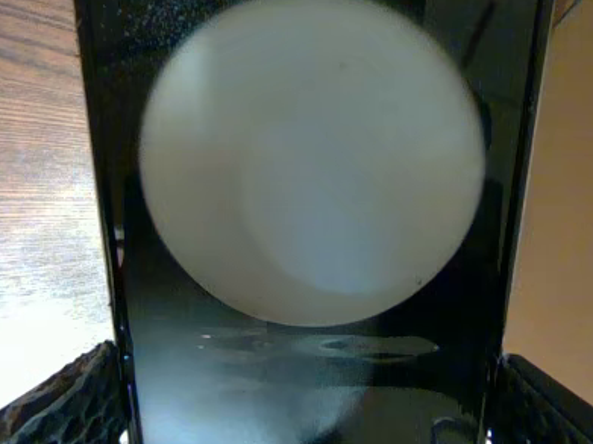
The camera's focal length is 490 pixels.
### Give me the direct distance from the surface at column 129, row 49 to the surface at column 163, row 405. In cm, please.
I'd say 6.7 cm.

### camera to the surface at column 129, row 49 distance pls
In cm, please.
Somewhere near 7.5 cm.

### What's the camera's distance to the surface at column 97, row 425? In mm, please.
Roughly 86 mm from the viewpoint.

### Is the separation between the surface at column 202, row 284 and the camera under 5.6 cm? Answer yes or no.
no

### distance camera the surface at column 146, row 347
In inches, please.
The camera is 3.7 in from the surface at column 146, row 347.

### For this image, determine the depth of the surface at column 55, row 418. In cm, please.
Looks like 7.3 cm.

